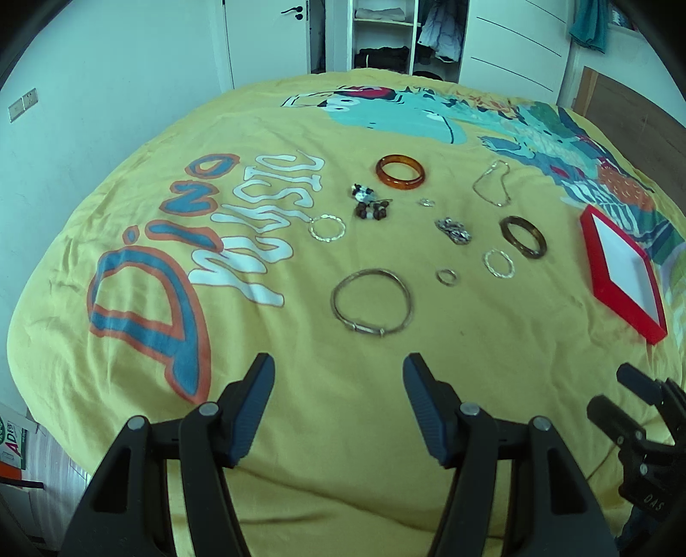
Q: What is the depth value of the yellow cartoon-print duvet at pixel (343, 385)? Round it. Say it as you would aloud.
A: eighteen centimetres
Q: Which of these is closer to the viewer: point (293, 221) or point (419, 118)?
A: point (293, 221)
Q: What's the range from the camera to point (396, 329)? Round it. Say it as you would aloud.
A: twenty-one centimetres
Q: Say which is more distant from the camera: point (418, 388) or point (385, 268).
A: point (385, 268)
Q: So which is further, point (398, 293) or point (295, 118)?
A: point (295, 118)
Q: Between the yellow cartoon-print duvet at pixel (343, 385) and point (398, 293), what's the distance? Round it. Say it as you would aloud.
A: ten centimetres
